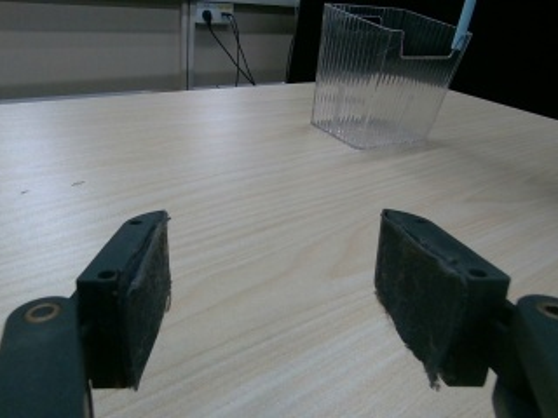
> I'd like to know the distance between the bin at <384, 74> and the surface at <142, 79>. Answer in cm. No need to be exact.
140 cm.
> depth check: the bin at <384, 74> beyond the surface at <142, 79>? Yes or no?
No.
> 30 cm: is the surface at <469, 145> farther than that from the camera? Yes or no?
Yes.
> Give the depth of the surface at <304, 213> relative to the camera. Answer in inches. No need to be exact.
10 in.
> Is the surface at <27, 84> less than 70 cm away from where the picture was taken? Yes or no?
No.
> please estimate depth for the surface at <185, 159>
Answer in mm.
300 mm.
